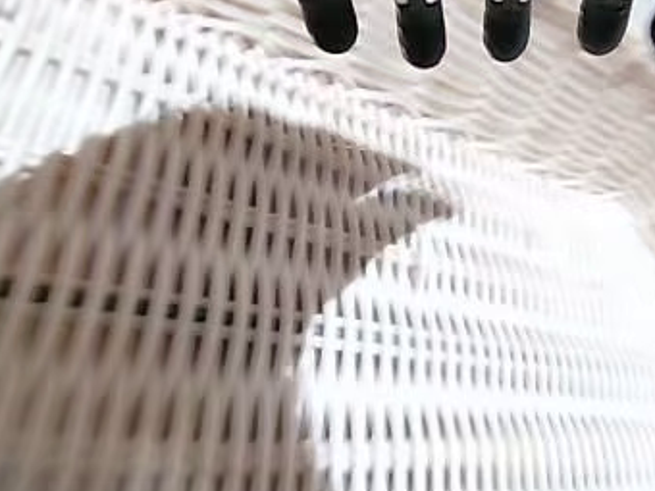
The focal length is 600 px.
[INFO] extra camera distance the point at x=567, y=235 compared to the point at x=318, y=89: 3.3 centimeters.
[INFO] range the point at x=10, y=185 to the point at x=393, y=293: 10.5 centimeters.
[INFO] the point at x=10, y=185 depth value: 14.9 centimeters.
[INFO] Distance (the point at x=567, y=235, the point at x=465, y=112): 7.1 centimeters.
